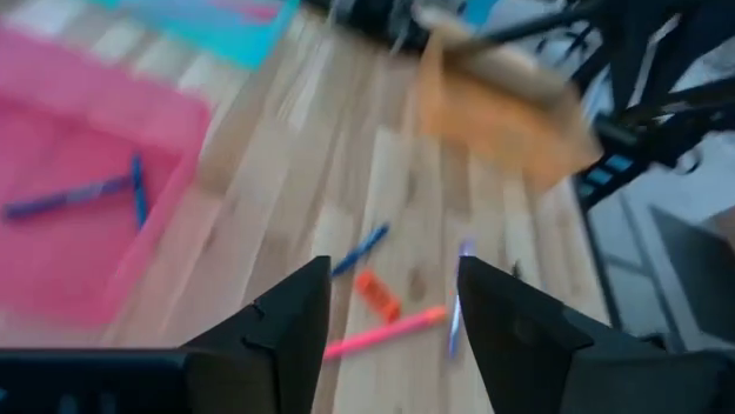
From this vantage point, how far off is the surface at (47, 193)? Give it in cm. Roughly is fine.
29 cm
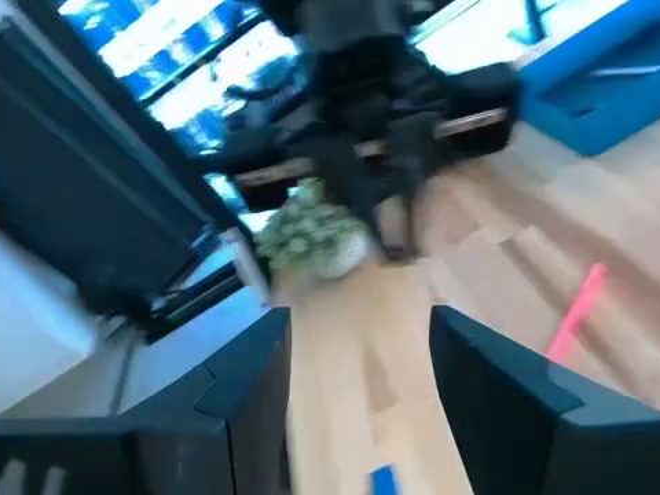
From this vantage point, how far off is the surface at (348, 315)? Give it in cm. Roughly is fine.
60 cm
